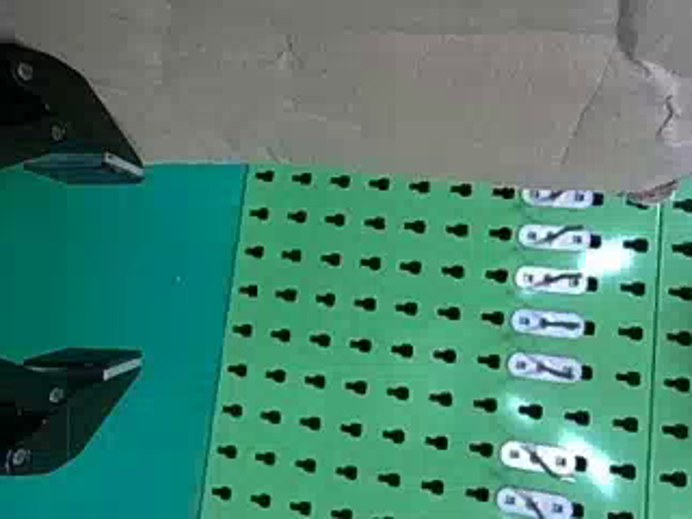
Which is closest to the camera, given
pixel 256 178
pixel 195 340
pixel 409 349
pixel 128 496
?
pixel 128 496

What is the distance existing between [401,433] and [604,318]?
0.29 meters

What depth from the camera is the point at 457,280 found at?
60.3cm

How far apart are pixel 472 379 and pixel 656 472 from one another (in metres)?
0.23

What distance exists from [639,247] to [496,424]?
285mm

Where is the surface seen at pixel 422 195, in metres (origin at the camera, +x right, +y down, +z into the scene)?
(0.102, -0.085, 0.627)

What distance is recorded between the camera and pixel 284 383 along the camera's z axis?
616mm

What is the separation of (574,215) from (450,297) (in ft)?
0.61

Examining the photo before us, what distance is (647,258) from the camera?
0.57 m

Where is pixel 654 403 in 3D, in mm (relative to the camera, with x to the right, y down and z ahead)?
(364, 170, 552)

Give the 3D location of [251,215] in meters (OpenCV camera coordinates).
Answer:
(-0.134, -0.063, 0.662)

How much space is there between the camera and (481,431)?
1.888ft

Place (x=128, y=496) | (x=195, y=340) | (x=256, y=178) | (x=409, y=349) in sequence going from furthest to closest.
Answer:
(x=256, y=178) → (x=409, y=349) → (x=195, y=340) → (x=128, y=496)

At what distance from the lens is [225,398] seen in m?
0.63

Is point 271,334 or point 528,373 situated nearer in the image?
point 528,373

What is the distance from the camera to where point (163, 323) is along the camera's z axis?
0.49 m

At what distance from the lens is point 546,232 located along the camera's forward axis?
1.956 ft

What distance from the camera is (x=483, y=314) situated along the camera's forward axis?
597 millimetres

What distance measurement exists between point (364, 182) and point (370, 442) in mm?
341

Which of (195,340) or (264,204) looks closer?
(195,340)

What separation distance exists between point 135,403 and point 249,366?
0.19 metres

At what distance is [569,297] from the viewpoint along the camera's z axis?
1.908 ft
